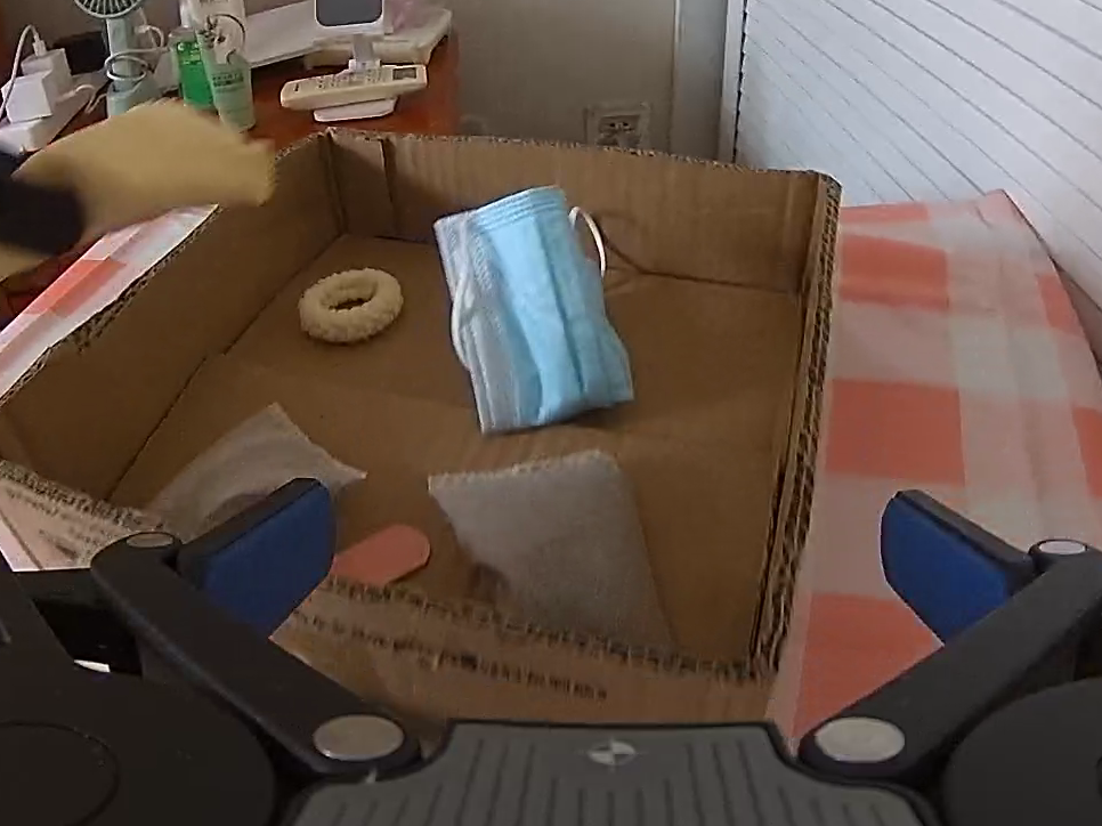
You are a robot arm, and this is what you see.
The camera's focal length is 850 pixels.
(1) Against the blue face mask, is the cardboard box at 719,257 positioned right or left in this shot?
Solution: right
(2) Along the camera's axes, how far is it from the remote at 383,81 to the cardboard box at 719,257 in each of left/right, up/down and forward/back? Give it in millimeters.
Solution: right by 256, down by 177 and back by 344
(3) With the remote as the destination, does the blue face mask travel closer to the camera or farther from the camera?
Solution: farther
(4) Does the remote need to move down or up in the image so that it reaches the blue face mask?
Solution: down
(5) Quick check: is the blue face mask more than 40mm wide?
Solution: yes
